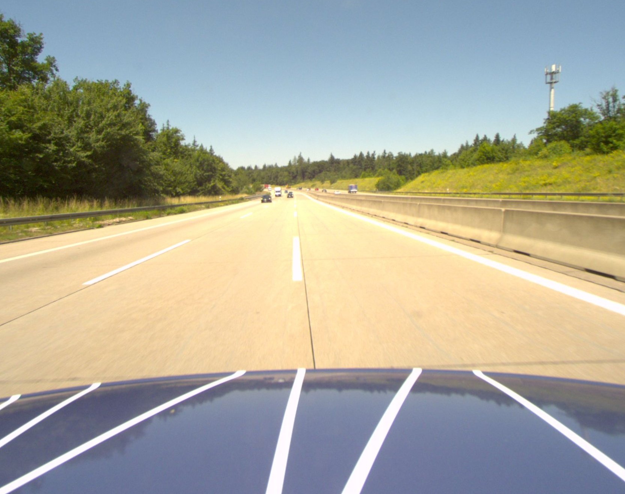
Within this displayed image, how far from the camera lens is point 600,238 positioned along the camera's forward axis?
6.16 meters

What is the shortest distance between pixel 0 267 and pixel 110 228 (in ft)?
36.7

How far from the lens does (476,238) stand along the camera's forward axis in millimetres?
9982

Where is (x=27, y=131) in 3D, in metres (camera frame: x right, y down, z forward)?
(-16.09, -6.53, 18.06)

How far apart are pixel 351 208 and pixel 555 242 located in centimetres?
2457

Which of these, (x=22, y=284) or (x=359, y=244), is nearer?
(x=22, y=284)

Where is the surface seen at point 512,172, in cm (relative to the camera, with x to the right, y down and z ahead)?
(3098, -1175, 5294)

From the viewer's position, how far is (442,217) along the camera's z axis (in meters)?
12.4

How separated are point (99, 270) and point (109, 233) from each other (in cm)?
954

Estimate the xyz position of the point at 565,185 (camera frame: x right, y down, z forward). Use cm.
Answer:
(2880, -721, 3942)

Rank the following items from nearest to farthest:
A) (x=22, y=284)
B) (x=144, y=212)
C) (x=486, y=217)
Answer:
(x=22, y=284) → (x=486, y=217) → (x=144, y=212)

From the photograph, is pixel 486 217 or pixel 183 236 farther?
pixel 183 236

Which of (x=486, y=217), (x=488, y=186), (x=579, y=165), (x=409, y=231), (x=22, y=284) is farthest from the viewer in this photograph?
(x=488, y=186)

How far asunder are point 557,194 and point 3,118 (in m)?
43.5

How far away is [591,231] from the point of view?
631 cm

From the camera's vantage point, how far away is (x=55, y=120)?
826 inches

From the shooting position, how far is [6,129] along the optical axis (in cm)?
1738

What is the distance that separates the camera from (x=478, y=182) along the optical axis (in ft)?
193

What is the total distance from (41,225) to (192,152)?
5870 centimetres

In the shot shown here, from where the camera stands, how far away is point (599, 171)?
37.0m

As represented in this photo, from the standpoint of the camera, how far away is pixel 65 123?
2227 cm

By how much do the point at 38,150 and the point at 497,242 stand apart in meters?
23.9
